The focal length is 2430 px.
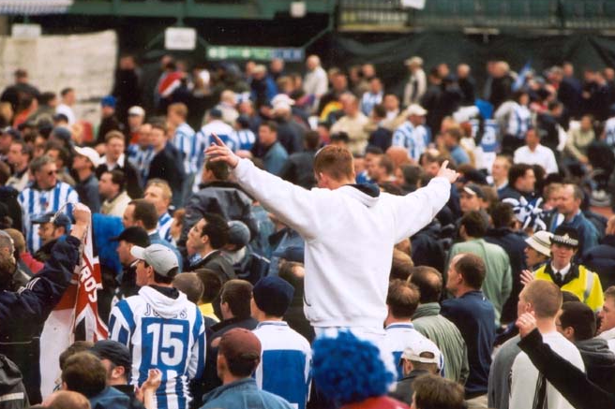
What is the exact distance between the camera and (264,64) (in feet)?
175

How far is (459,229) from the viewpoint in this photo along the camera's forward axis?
2067 centimetres

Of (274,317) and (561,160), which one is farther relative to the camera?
(561,160)

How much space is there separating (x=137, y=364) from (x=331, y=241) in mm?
1957

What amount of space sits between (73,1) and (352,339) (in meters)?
43.3

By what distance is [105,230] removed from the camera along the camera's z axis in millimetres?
19106

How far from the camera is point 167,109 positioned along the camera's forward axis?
144 feet

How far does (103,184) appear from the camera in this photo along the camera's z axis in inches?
914

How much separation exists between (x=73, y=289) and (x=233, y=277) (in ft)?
7.90

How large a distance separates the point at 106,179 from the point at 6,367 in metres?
10.1

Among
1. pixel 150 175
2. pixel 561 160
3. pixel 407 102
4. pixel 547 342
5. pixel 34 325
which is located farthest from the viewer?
pixel 407 102

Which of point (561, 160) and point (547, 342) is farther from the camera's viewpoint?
point (561, 160)

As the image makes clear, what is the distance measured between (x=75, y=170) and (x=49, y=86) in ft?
75.3

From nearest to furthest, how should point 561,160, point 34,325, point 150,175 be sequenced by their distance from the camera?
point 34,325
point 150,175
point 561,160

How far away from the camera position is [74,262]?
1536 cm

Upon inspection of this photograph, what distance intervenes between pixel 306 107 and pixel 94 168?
1775 cm

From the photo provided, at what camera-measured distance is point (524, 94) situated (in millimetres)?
42624

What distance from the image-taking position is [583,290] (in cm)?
1808

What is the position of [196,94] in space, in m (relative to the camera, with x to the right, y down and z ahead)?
(-1.99, -1.99, 43.63)

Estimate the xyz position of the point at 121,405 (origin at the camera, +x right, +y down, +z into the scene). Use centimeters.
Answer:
(-86, 93, 1119)

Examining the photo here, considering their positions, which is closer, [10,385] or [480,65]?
[10,385]

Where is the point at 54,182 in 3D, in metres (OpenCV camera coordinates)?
(-2.38, -0.20, 22.87)

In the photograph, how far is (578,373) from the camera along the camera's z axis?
11.9m
